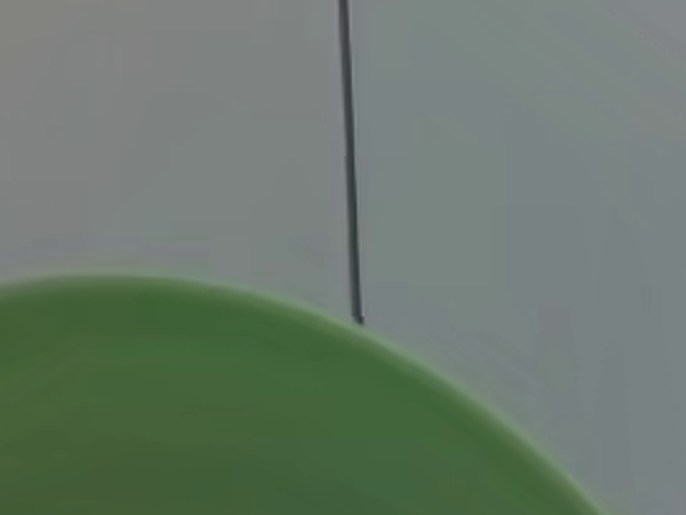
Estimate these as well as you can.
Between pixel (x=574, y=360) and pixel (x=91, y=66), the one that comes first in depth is pixel (x=574, y=360).
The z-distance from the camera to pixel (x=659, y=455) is 488 millimeters.
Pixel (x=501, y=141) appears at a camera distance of 531 millimeters.
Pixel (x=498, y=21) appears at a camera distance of 541 millimeters.
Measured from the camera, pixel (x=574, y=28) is 530 millimeters away.
